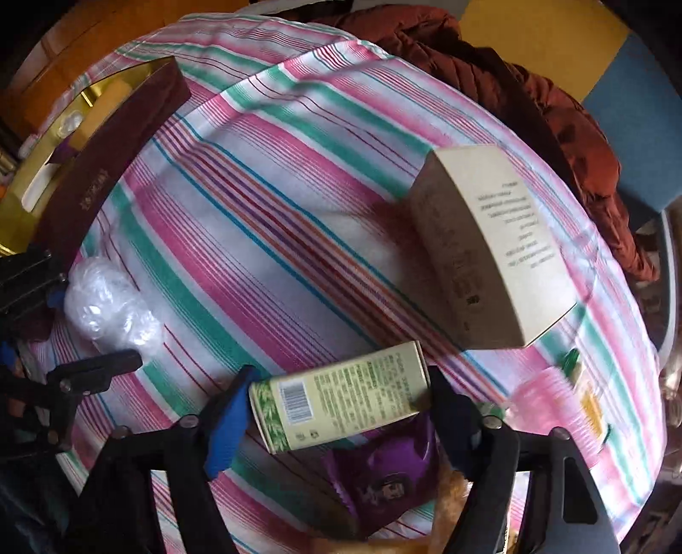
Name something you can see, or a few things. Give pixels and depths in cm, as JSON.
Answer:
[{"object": "larger beige box", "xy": [490, 256], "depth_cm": 9.3}, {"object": "small green carton", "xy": [341, 400], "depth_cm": 9.6}, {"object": "purple packet", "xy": [384, 474], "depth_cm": 9.5}]

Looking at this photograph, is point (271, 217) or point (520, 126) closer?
point (271, 217)

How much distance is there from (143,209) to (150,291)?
0.066 meters

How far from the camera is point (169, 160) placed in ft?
0.516

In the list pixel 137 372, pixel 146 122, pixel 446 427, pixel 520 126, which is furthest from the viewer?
pixel 520 126

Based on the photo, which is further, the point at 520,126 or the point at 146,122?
the point at 520,126

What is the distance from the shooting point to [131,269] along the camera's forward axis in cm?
12.9

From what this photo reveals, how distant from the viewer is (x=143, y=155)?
15.0cm

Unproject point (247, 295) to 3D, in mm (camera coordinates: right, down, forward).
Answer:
(-48, -2, 133)

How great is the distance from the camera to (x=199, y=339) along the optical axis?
0.126m

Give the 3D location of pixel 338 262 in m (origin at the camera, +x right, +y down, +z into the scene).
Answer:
(-0.001, -0.019, 0.139)

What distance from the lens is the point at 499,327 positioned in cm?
10.0

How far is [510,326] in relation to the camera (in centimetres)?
9.2

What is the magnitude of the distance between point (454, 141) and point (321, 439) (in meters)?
0.217

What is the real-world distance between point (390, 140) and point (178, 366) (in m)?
0.198

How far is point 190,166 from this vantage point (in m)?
0.148

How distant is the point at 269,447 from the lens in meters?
0.090

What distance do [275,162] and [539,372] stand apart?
224 mm
